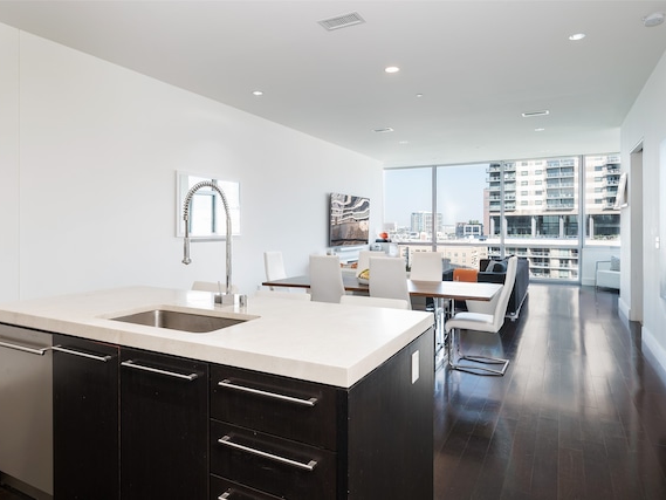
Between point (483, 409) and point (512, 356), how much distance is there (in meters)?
1.51

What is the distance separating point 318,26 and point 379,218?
772 centimetres

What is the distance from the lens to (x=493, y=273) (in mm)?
6290

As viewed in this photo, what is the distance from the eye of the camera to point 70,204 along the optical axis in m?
3.87

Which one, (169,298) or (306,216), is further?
(306,216)

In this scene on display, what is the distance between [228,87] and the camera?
5009 millimetres

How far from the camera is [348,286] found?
450cm

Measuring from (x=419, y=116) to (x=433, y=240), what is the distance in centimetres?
550

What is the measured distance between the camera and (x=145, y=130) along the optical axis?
4.59 metres

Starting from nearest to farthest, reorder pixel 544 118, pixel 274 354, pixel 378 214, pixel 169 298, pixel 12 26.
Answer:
pixel 274 354, pixel 169 298, pixel 12 26, pixel 544 118, pixel 378 214

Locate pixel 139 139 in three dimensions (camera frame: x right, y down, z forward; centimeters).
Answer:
(-197, -112, 452)

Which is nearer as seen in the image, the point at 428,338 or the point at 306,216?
the point at 428,338

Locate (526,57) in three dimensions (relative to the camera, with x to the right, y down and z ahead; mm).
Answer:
(1800, -1792, 4241)

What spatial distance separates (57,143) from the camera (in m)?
3.78

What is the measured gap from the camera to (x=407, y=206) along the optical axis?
460 inches

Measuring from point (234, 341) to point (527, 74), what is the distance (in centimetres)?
449

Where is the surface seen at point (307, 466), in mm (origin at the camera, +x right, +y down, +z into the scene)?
(-73, 605, 1251)

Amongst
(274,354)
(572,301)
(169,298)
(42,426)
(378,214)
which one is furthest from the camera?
(378,214)

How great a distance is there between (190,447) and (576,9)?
377 centimetres

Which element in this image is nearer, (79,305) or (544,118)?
(79,305)

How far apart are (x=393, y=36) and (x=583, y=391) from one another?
321 cm

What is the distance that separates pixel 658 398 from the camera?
341 centimetres

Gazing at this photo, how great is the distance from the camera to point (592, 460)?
2510mm
